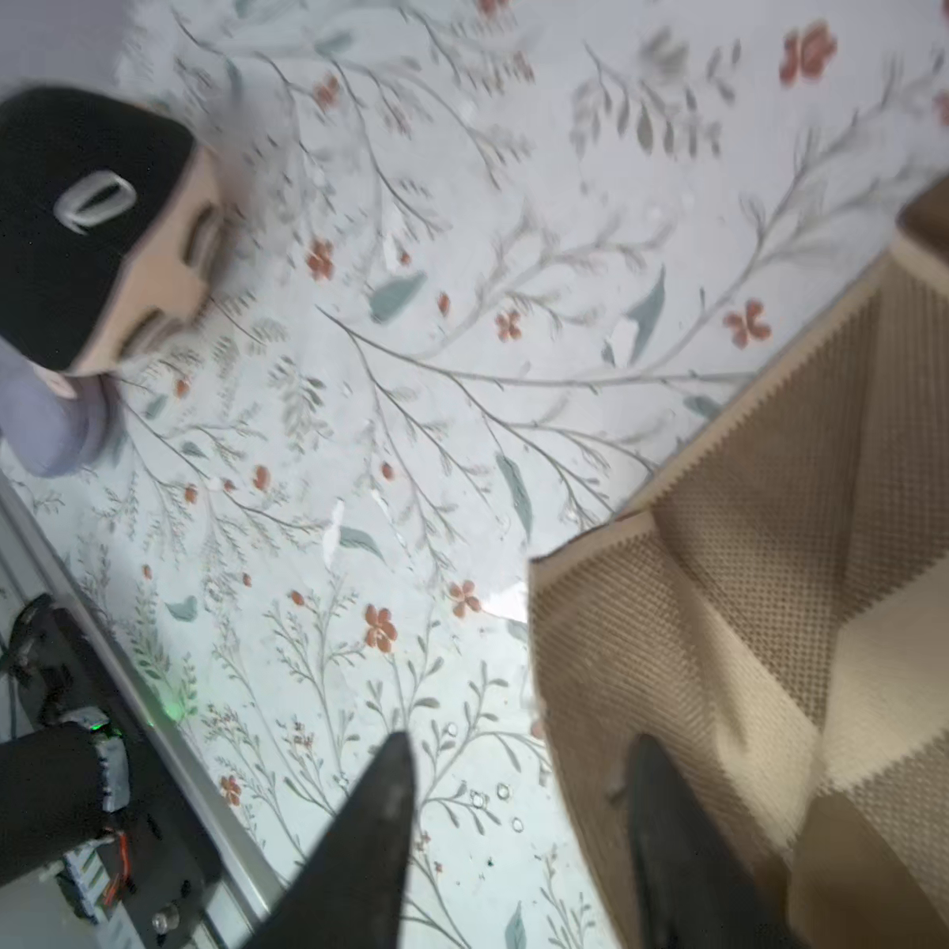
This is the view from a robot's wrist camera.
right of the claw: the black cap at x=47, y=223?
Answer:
No
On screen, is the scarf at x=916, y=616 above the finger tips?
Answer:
Yes
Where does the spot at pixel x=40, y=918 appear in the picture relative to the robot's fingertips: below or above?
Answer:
Below
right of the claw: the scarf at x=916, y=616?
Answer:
Yes
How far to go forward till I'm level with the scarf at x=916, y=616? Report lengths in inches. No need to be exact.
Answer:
2 in
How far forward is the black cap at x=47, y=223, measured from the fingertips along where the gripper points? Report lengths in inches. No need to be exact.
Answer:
6 in
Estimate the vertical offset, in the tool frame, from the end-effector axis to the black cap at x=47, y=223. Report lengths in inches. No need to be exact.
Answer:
Up by 3 in
